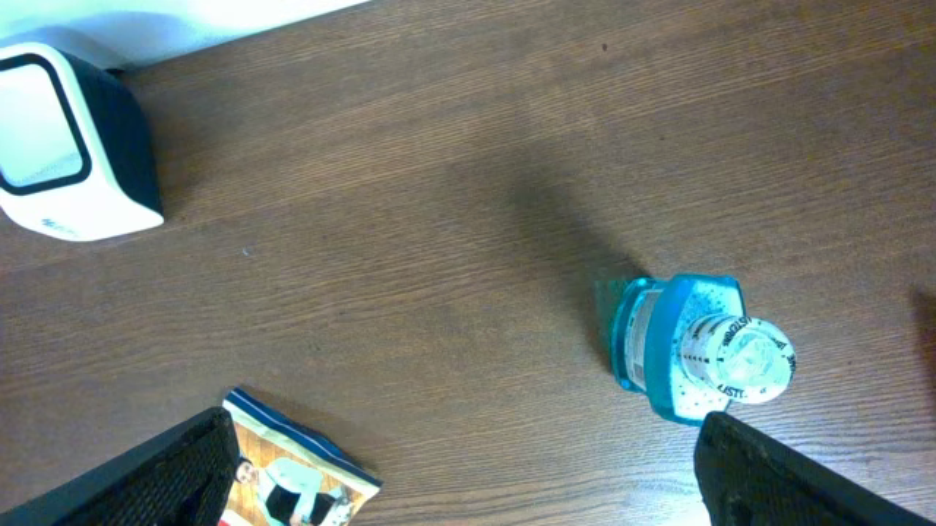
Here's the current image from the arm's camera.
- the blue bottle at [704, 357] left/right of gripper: Right.
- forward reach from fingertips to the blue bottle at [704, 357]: 7.8 cm.
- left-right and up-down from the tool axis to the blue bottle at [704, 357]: 9.2 cm right; 3.7 cm down.
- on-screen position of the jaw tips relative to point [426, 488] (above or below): Above.
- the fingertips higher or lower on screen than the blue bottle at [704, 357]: Lower.
